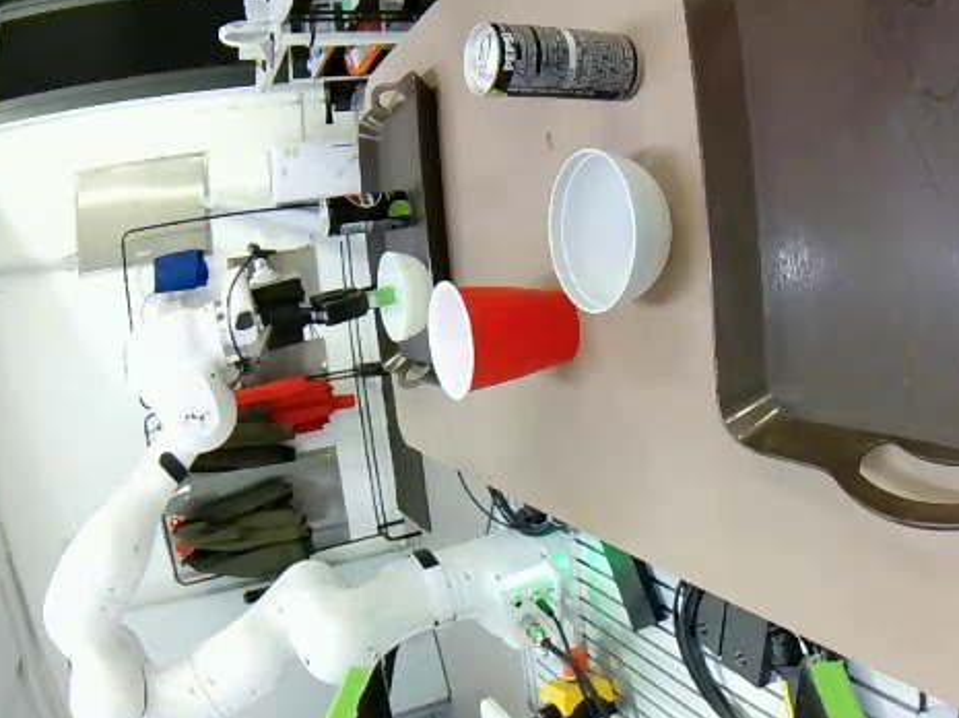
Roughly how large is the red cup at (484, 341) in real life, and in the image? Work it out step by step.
Physical size ≈ 12.8 cm
Edges: (430, 341), (578, 341)
Size in the image = 578 - 430 = 148 px
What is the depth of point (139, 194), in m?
3.21
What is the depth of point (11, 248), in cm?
292.7
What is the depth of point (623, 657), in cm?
97.9
